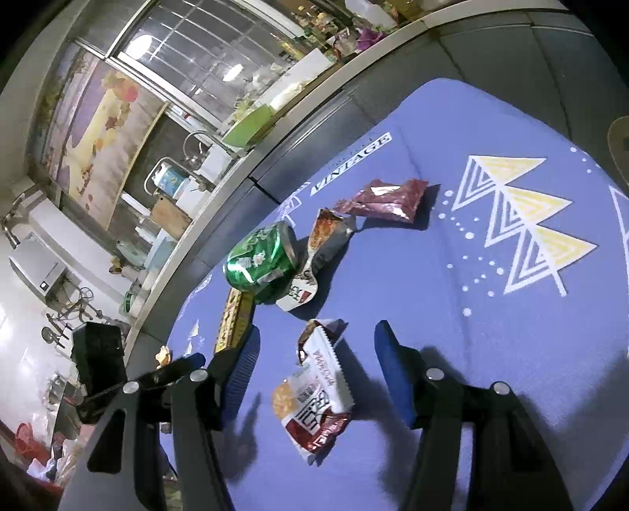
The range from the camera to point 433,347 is 128 mm.
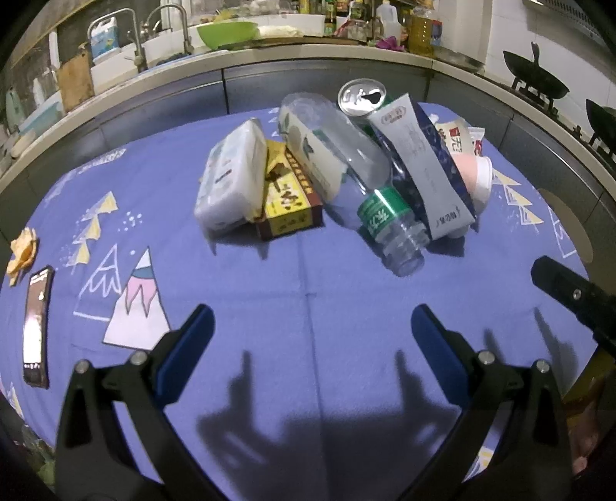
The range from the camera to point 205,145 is 330 mm.
